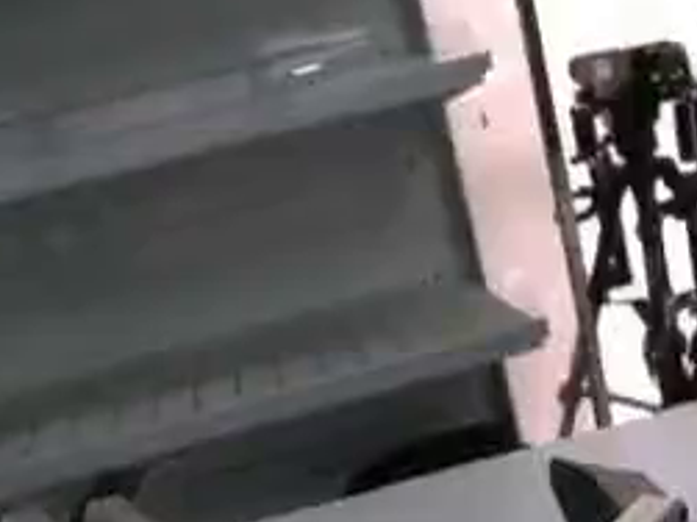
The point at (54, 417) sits 51.3 inches from the camera.
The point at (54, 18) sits 57.4 inches from the camera.
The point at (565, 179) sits 44.1 inches from the camera.
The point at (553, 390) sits 64.9 inches from the camera.
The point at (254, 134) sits 45.0 inches from the camera.
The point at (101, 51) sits 58.2 inches from the camera.
